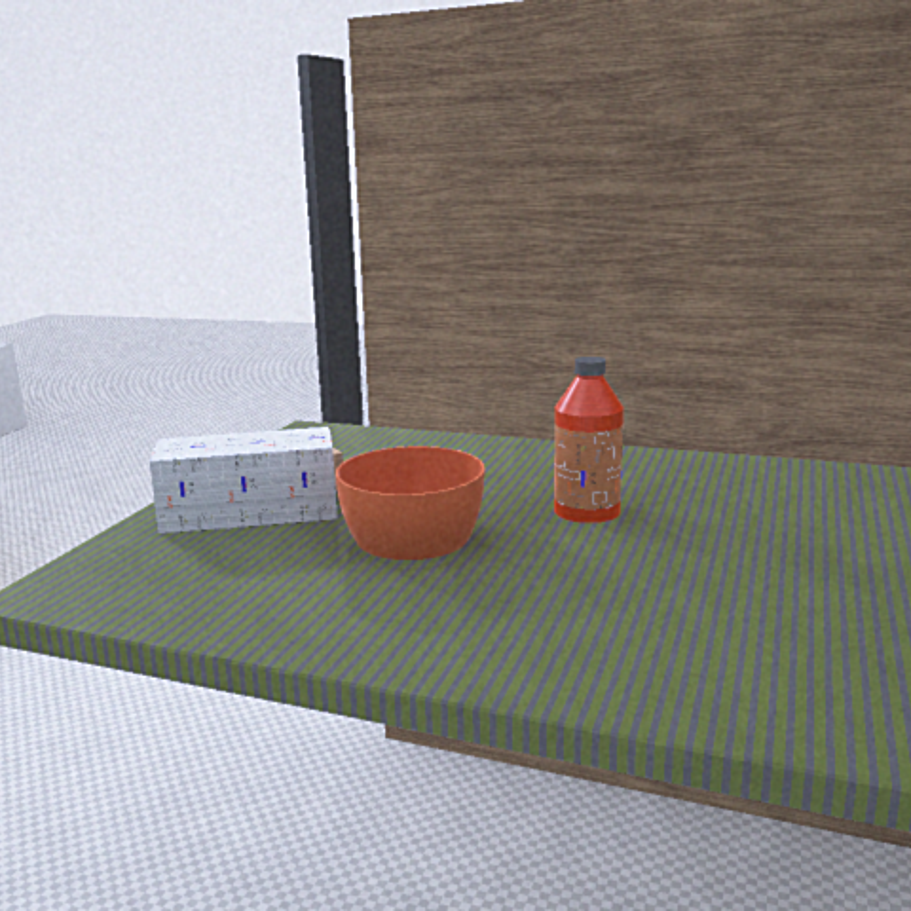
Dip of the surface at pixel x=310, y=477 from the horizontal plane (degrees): 90
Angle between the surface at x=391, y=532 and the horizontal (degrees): 76
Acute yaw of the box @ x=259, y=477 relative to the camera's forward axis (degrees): 81
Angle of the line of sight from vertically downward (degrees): 72
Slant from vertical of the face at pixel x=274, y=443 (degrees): 89
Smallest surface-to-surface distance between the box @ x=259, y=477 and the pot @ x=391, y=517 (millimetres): 22
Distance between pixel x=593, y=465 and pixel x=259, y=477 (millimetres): 335
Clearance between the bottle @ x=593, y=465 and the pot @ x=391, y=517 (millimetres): 83
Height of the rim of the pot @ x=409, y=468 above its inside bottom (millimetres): 62
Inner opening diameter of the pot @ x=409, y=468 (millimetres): 139
